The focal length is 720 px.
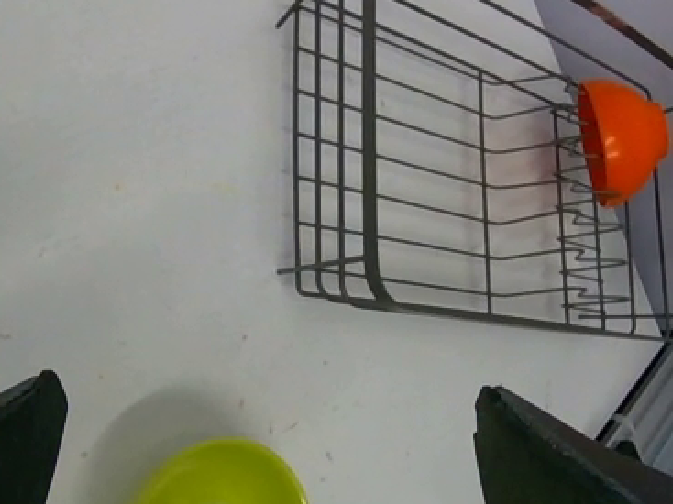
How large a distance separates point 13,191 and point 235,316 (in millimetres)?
149

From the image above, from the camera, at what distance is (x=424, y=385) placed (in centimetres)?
54.4

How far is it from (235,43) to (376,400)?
0.863 ft

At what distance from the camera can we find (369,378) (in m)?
0.509

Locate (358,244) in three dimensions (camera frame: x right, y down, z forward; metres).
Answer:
(0.015, -0.005, 0.522)

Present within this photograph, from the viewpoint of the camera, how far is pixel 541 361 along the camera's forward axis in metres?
0.645

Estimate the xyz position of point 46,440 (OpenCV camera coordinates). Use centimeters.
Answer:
(-5.7, 3.7, 13.6)

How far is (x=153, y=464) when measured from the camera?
392 mm

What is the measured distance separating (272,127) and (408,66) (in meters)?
0.153

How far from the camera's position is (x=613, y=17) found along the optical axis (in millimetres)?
588

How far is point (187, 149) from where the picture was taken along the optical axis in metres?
0.444

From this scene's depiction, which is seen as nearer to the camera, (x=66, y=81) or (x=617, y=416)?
(x=66, y=81)

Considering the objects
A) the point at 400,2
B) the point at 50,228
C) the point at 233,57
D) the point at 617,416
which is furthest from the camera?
the point at 617,416

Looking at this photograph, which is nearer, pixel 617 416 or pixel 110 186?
pixel 110 186

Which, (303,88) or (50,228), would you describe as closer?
(50,228)

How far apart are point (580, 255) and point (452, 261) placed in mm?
179

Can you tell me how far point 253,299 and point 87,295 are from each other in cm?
11.0

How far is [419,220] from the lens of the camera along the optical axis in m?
0.564

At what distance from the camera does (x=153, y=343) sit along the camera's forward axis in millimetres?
406

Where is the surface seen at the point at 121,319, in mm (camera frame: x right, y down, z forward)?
(-121, 38, 396)

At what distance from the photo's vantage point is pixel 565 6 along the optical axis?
746mm

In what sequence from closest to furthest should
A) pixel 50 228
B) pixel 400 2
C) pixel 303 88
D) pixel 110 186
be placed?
pixel 50 228 < pixel 110 186 < pixel 303 88 < pixel 400 2

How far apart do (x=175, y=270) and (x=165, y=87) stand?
4.44 inches
